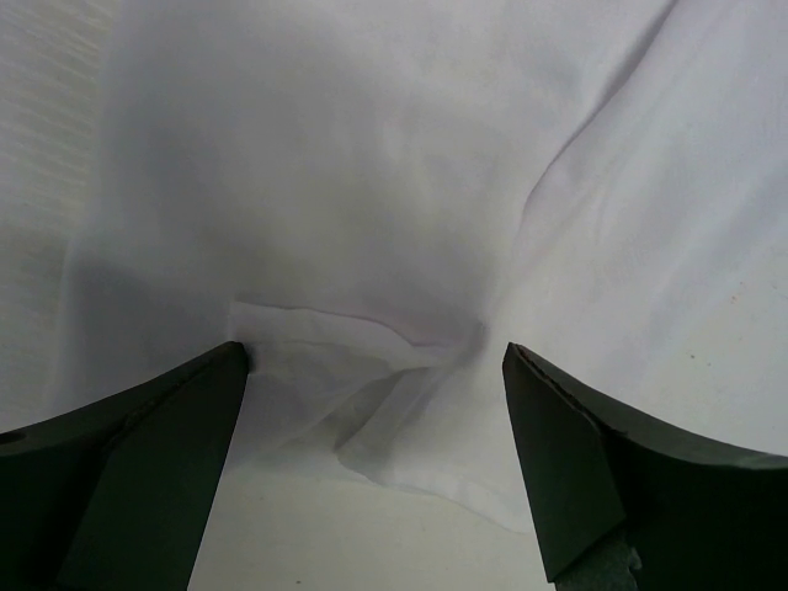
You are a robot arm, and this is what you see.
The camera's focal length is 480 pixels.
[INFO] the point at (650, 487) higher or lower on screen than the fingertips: lower
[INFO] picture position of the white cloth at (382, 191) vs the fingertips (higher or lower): higher
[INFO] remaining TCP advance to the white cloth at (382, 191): 3.4 centimetres
